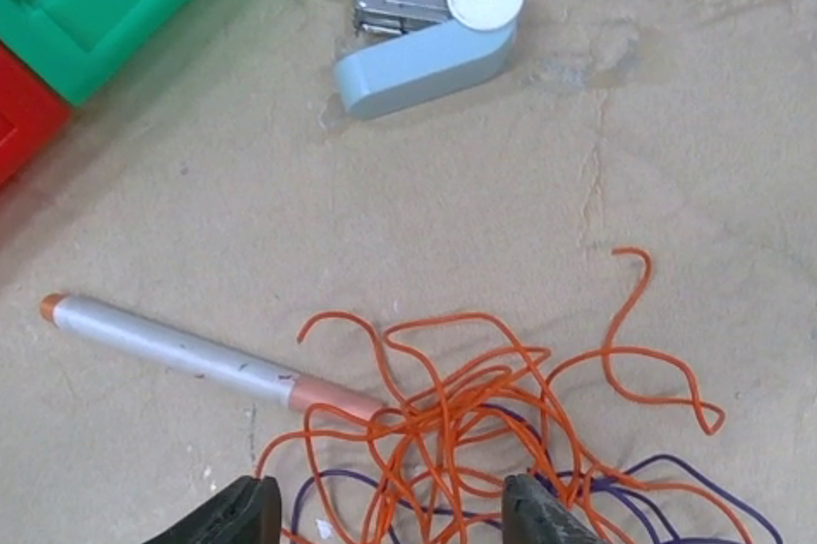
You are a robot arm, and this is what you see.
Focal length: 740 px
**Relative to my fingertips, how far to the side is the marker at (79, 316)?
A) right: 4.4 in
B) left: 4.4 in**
B

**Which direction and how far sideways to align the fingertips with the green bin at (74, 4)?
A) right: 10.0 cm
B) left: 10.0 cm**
B

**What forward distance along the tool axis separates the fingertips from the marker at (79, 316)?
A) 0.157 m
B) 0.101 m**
B

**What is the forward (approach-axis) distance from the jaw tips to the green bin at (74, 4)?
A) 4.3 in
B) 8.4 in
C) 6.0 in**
C

